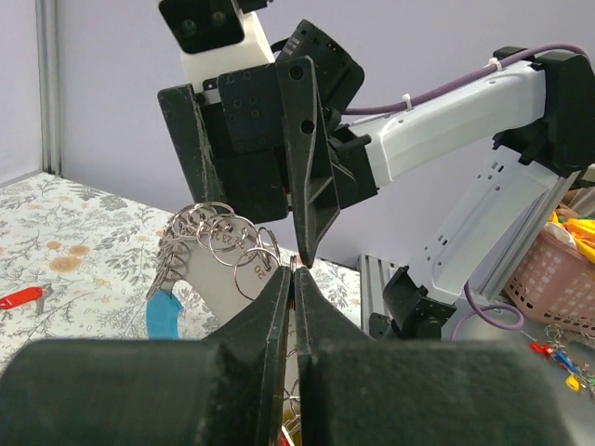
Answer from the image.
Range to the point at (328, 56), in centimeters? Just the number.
28.5

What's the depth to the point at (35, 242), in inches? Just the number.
22.3

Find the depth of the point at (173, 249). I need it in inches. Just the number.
7.0

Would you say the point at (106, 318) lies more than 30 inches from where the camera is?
no

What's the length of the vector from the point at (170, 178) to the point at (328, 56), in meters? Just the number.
0.615

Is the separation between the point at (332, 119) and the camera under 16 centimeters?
no

